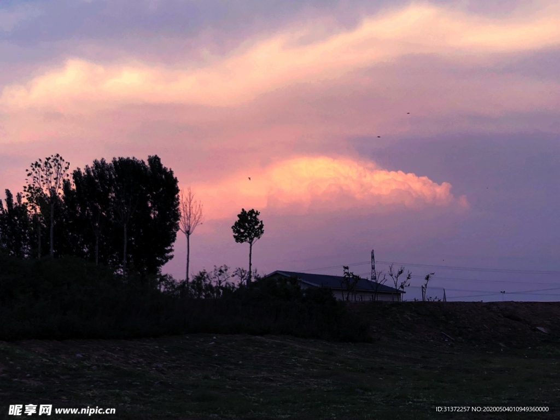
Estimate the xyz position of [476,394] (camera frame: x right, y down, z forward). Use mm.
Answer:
(4273, 4011, 12195)

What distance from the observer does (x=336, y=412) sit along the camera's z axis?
9578 mm

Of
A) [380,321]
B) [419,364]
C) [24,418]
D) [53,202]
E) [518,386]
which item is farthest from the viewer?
[53,202]

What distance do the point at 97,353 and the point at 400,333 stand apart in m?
20.3

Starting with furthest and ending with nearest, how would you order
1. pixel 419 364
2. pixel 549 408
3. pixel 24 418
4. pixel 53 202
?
pixel 53 202, pixel 419 364, pixel 549 408, pixel 24 418

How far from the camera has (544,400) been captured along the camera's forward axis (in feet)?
36.0

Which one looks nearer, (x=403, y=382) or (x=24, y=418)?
(x=24, y=418)

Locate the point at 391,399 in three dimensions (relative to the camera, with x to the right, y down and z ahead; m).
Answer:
(2.23, 3.77, 11.16)

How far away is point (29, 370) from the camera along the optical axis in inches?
452

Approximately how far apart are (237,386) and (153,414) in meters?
3.74

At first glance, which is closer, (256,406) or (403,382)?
(256,406)

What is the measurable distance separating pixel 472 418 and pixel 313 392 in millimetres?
3750

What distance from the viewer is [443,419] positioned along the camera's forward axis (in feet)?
29.4

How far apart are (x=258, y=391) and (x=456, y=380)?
599 cm

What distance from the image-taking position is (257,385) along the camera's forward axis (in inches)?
499

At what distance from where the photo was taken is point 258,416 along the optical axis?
9.07 meters

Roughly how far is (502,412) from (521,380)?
20.9 feet

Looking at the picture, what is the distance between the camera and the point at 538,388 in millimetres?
13438

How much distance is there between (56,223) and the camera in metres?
52.2

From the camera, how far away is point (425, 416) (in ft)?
30.0

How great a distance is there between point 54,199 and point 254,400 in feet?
117

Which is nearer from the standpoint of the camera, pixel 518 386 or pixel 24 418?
pixel 24 418

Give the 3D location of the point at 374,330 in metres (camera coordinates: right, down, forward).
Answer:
(5.22, 6.64, 31.05)
